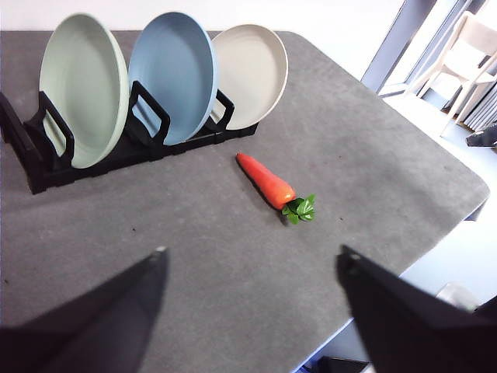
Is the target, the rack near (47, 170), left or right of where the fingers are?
Left.
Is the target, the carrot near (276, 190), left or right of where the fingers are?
Right.
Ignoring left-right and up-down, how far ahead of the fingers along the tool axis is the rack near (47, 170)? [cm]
Approx. 32.2cm.
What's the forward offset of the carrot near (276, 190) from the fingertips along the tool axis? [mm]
Approx. 413mm.
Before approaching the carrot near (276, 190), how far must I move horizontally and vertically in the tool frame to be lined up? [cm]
3.6cm to the right, 13.2cm down.
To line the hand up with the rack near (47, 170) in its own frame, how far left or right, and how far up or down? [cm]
26.7cm to the left, 6.9cm down.
